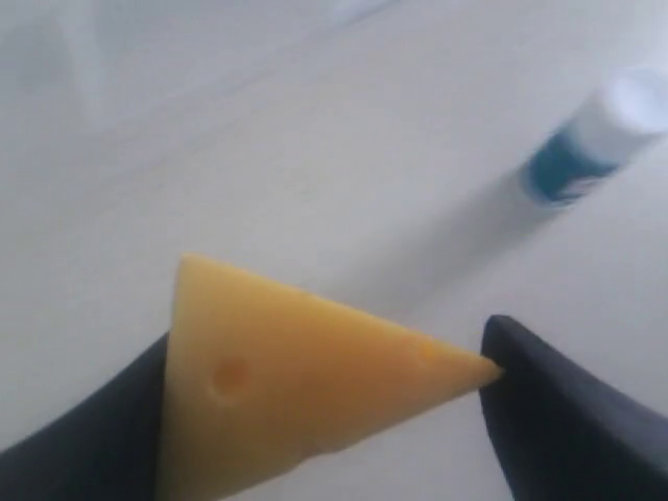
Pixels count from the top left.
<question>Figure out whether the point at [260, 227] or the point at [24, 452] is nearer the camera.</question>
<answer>the point at [24, 452]</answer>
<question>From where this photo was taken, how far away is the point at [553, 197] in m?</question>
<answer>around 0.264 m</answer>
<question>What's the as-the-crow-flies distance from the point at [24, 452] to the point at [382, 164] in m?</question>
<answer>around 0.231 m</answer>
